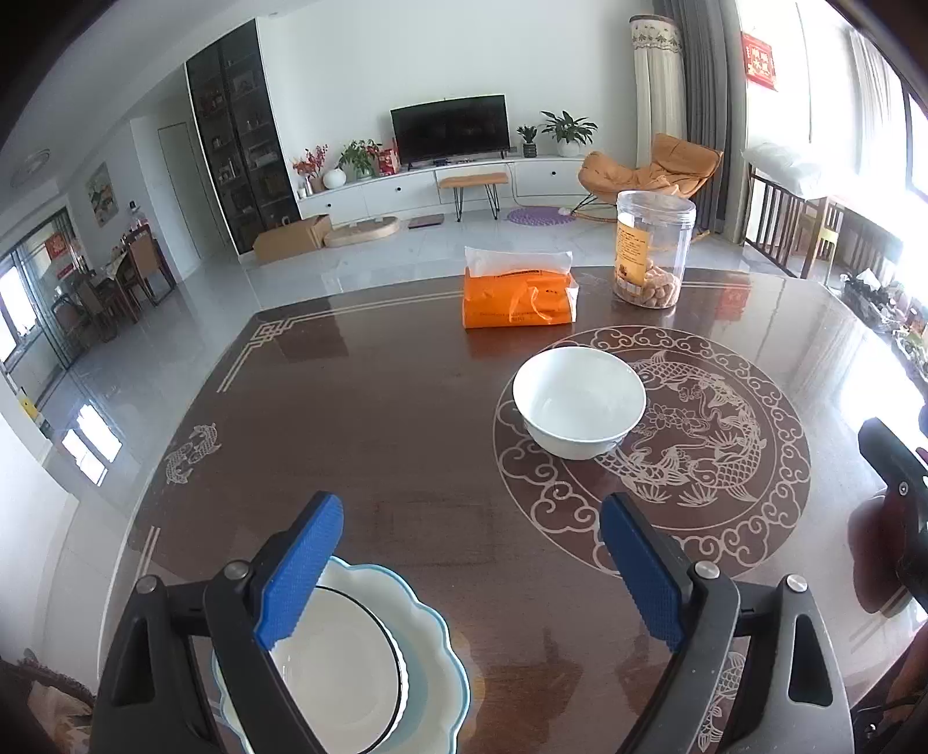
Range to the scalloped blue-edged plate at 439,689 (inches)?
around 6.0 inches
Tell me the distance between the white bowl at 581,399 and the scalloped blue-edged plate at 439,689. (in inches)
around 10.5 inches
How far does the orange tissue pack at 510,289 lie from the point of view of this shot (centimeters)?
around 42.9 centimeters
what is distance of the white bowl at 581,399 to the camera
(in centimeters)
around 32.3 centimeters
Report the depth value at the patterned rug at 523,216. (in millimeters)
around 2290 millimeters
